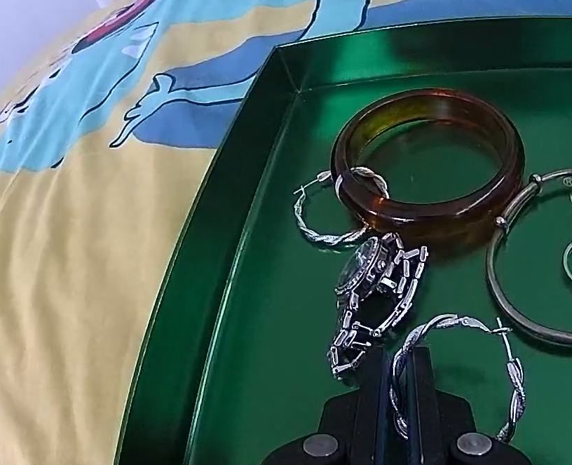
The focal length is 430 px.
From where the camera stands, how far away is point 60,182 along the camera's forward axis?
0.295 metres

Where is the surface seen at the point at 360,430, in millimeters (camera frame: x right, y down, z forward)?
(14, 42, 83)

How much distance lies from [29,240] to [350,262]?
0.784 feet

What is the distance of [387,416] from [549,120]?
14.5cm

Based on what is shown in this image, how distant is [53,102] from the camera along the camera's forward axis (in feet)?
1.475

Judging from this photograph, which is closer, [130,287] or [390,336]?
[390,336]

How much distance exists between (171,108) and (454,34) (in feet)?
0.609

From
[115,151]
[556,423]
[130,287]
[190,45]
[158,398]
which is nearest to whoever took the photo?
[556,423]

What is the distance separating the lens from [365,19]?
0.847 feet

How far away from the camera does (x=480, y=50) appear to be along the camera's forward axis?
0.181 meters

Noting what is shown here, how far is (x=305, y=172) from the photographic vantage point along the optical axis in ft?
0.631

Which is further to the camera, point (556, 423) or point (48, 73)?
point (48, 73)

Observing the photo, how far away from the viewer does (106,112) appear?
0.338 meters

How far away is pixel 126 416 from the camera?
0.118 meters

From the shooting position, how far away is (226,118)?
24.4 cm

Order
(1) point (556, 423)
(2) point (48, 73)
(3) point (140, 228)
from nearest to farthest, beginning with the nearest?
1. (1) point (556, 423)
2. (3) point (140, 228)
3. (2) point (48, 73)

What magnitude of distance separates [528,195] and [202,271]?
0.399 feet

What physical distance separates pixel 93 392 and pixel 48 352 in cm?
5.0

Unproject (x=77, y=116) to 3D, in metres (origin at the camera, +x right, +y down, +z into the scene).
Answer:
(-0.205, -0.108, 0.370)

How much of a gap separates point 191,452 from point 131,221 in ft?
0.428

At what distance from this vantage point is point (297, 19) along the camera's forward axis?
0.983 ft

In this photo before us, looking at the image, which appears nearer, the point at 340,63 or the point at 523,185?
the point at 523,185

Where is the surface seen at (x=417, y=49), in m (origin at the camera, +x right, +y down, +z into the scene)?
(0.061, -0.091, 0.193)
